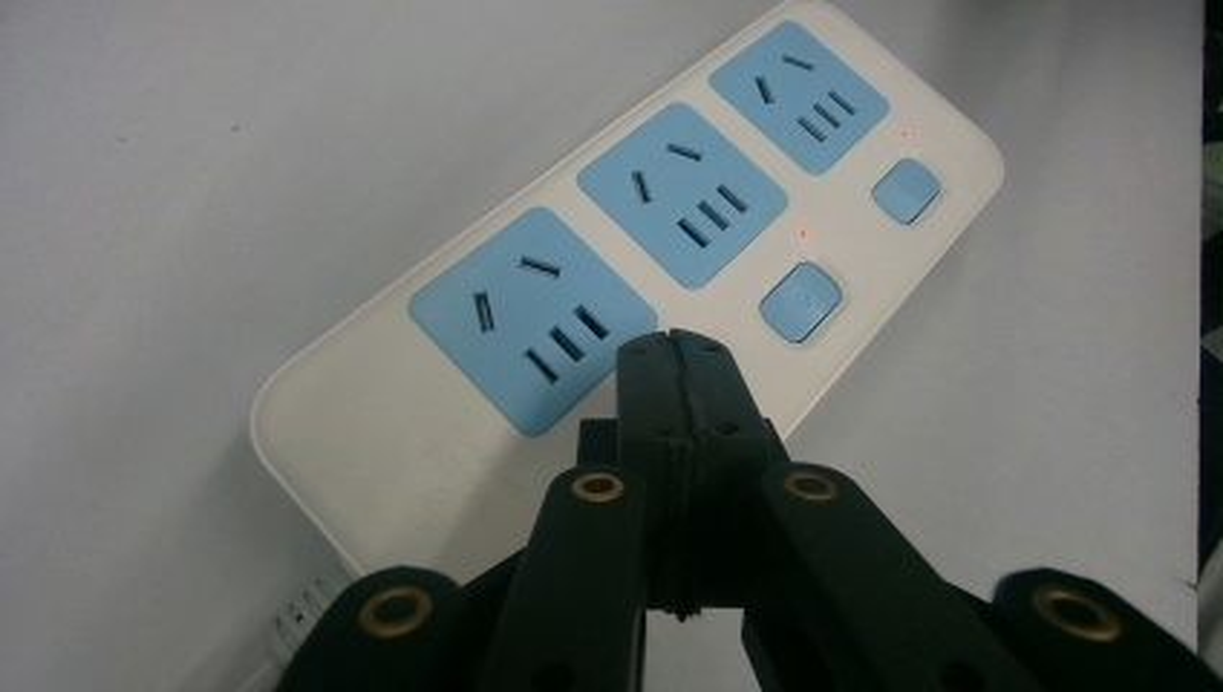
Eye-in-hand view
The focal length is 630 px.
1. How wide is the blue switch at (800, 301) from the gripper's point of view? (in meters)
0.011m
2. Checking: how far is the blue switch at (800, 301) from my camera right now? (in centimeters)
12.5cm
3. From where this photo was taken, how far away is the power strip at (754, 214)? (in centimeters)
13.0cm
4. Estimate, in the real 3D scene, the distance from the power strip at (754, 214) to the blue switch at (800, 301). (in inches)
0.8in
